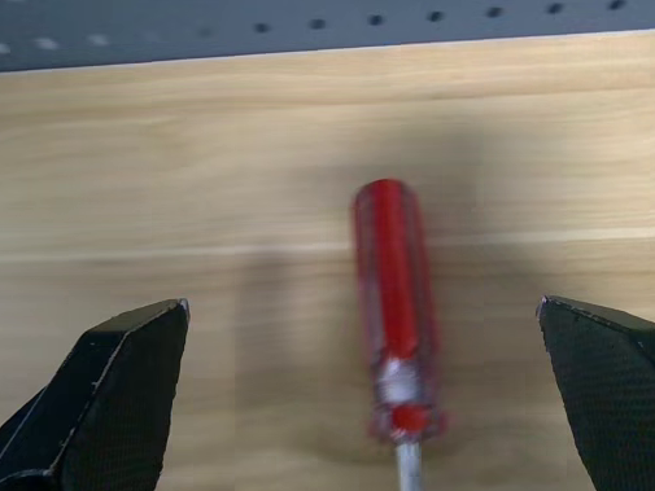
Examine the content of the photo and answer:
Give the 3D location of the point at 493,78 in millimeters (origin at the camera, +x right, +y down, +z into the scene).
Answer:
(66, -67, 209)

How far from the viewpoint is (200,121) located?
217 millimetres

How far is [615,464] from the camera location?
77mm

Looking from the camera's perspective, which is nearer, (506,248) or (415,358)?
(415,358)

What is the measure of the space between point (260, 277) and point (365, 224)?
0.142 feet

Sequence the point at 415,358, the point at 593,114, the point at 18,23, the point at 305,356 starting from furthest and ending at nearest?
the point at 18,23
the point at 593,114
the point at 305,356
the point at 415,358

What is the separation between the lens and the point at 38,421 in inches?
2.36

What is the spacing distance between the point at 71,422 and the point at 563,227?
16.2 cm

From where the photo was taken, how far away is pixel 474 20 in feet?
0.694

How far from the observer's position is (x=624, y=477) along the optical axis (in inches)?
2.93

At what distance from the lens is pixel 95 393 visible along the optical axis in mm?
63

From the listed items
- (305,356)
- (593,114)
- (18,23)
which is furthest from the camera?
(18,23)

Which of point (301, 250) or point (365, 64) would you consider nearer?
point (301, 250)

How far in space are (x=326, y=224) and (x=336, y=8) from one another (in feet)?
0.308

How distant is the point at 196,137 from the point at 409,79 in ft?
0.299

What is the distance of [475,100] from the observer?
206 millimetres

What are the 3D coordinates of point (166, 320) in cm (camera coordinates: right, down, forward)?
(-2.8, 1.3, 8.9)

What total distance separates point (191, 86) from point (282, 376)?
13.8cm

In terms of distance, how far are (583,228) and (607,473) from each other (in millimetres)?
112

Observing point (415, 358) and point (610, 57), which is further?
point (610, 57)

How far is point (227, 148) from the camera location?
20.8 cm

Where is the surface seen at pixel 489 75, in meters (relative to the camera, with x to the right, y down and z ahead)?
(0.065, -0.068, 0.210)

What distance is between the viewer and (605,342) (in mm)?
81
